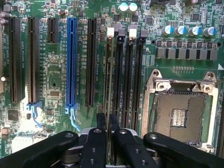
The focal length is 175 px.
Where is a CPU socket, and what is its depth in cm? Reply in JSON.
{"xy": [178, 112], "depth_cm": 18.4}
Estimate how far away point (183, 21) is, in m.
0.174
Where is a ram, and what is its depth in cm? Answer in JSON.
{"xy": [108, 75], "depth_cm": 18.2}
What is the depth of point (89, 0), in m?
0.176
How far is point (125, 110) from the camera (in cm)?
18.6
